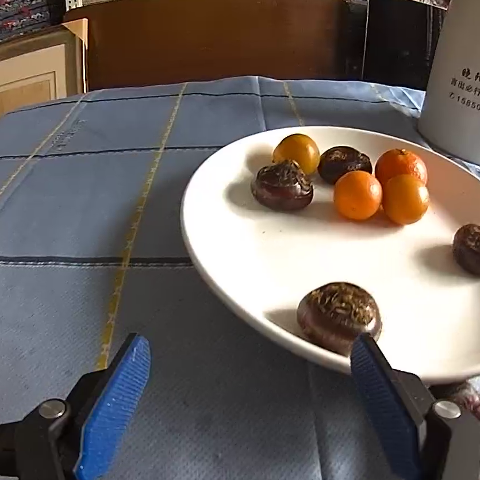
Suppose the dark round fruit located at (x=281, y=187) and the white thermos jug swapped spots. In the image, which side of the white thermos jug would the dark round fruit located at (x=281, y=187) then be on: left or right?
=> right
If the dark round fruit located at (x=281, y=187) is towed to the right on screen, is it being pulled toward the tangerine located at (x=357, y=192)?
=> yes
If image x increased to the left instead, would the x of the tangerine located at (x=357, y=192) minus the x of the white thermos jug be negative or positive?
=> positive
